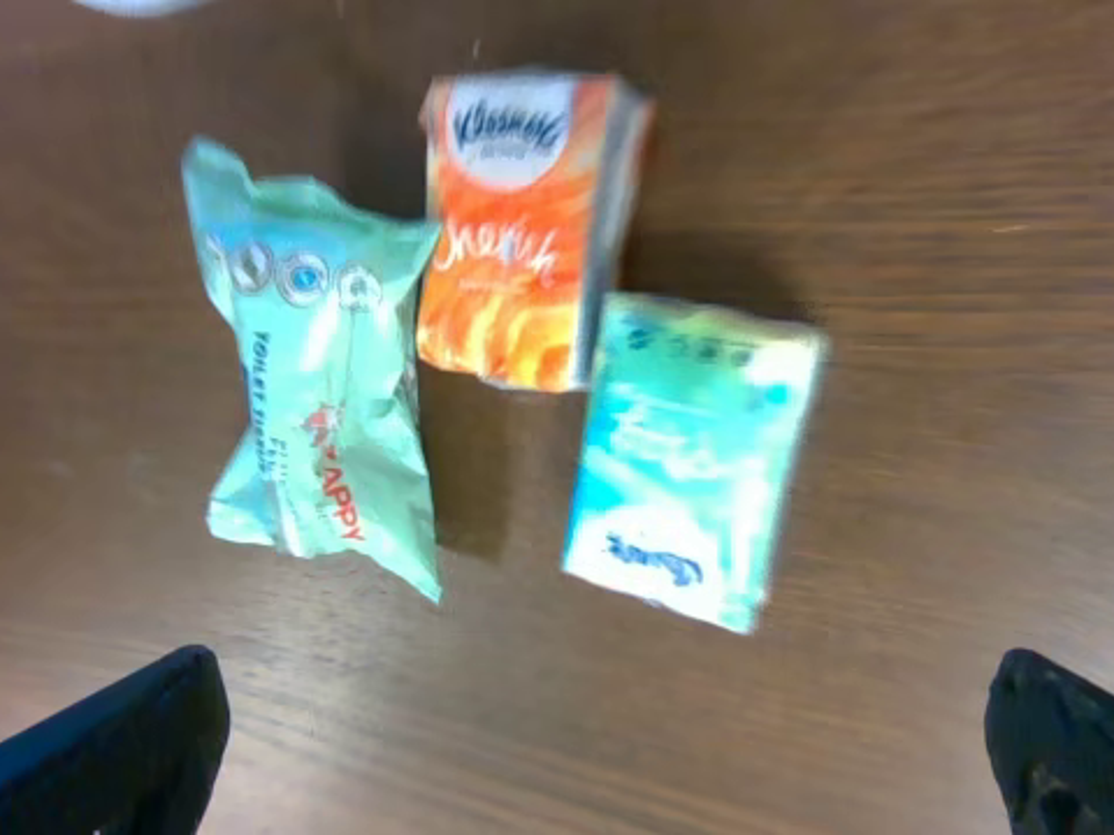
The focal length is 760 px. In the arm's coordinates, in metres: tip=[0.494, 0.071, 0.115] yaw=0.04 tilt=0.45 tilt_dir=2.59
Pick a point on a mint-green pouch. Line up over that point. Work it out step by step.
Mint-green pouch: at (309, 263)
Where the gripper would land: (742, 498)
Offset right in the image ≈ -0.118 m
Offset up in the image ≈ 0.055 m
Image right, in the arm's axes = (cos(yaw), sin(yaw)) = (cos(0.04), sin(0.04)) = (0.999, 0.040)
Image up, in the arm's axes = (-sin(yaw), cos(yaw)) = (-0.040, 0.999)
Move = offset right × image right + offset up × image up = -0.118 × (0.999, 0.040) + 0.055 × (-0.040, 0.999) = (-0.120, 0.050) m
Goal = tip + move = (0.494, 0.071) + (-0.120, 0.050) = (0.374, 0.121) m
Length of the move = √((-0.120)² + 0.050²) = 0.130 m
Already lined up (within 0.02 m)? 0.130 ≥ 0.02, so no
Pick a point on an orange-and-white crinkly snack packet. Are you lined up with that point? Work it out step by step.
Orange-and-white crinkly snack packet: at (537, 131)
Where the gripper would land: (742, 498)
Offset right in the image ≈ -0.054 m
Offset up in the image ≈ 0.086 m
Image right, in the arm's axes = (cos(yaw), sin(yaw)) = (cos(0.04), sin(0.04)) = (0.999, 0.040)
Image up, in the arm's axes = (-sin(yaw), cos(yaw)) = (-0.040, 0.999)
Move = offset right × image right + offset up × image up = -0.054 × (0.999, 0.040) + 0.086 × (-0.040, 0.999) = (-0.057, 0.084) m
Goal = tip + move = (0.494, 0.071) + (-0.057, 0.084) = (0.437, 0.155) m
Length of the move = √((-0.057)² + 0.084²) = 0.102 m
Lined up (within 0.02 m)? 0.102 ≥ 0.02, so no
